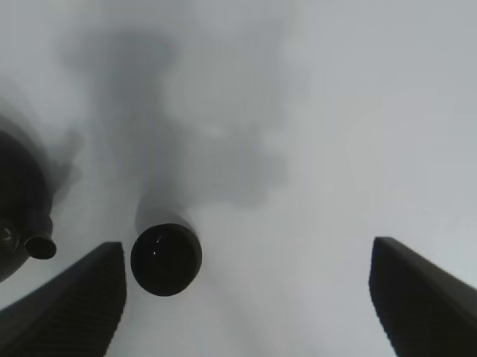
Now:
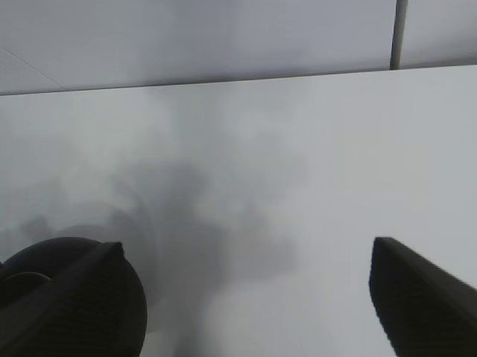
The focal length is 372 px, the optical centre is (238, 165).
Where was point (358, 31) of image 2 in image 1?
out of view
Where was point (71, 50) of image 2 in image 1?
out of view
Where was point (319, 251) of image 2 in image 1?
[338, 103]
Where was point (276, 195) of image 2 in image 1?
[291, 28]
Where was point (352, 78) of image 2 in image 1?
out of view
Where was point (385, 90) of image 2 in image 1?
out of view
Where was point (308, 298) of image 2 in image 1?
[318, 156]
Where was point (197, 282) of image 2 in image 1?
[185, 131]
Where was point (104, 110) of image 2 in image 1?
out of view
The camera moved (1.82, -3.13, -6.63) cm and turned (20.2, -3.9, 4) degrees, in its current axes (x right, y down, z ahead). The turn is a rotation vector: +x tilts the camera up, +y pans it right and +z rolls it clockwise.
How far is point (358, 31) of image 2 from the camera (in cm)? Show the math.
Match in image 1: out of view, so can't triangulate
Depth by eye ≈ 34.2 cm
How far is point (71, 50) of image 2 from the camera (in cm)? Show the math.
Match in image 1: out of view, so can't triangulate
Depth by eye ≈ 38.4 cm
